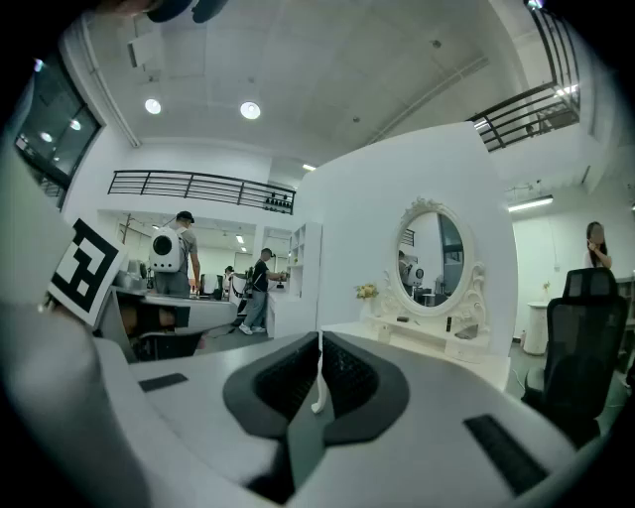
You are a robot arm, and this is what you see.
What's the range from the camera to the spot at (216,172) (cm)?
363.2 cm
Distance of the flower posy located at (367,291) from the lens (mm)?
1081 mm
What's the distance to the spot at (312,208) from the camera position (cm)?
277.1 cm
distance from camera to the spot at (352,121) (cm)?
381.2 cm
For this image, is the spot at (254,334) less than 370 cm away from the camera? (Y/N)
Y
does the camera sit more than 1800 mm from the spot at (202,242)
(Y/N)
Y
